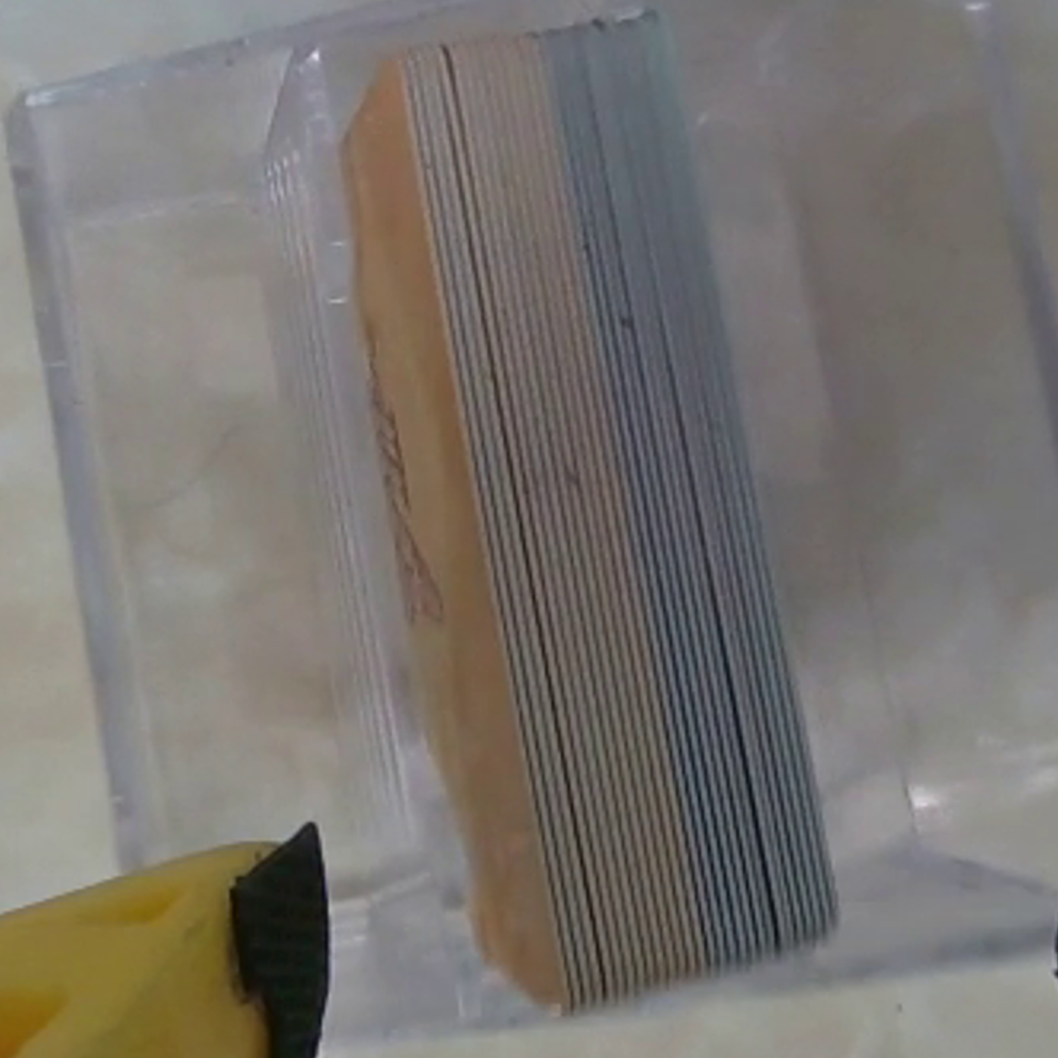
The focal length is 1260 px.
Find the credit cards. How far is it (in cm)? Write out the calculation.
Location: (591, 543)
Opposite edges: (475, 36), (668, 983)
Apparent size = sqrt((668 - 475)^2 + (983 - 36)^2) = 966 px
Physical size ≈ 8.3 cm
Depth = focal length * physical size / apparent size = 1260 * 8.3 / 966 = 10.8 cm
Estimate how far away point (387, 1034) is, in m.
0.17
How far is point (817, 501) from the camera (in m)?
0.18
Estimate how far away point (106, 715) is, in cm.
17.1
